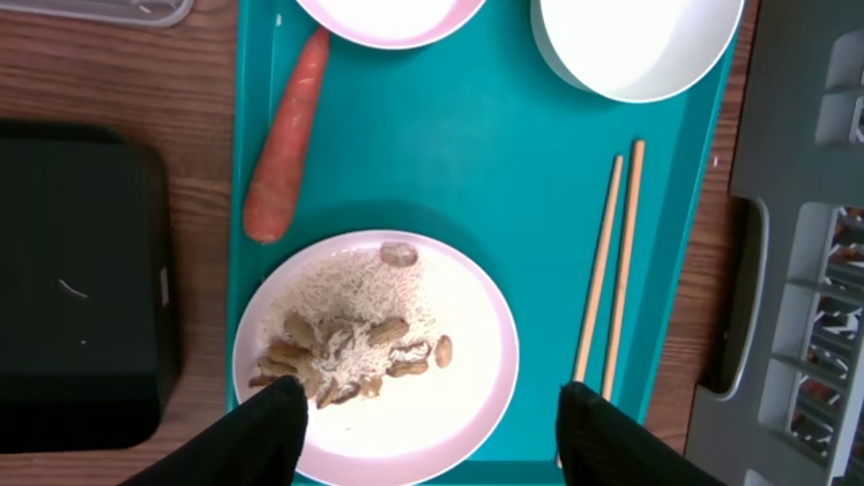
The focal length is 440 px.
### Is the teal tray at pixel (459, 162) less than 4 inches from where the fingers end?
No.

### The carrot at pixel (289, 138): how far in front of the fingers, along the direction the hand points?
7.0 inches.

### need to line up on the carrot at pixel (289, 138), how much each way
3.2 inches to the left, 0.7 inches up.

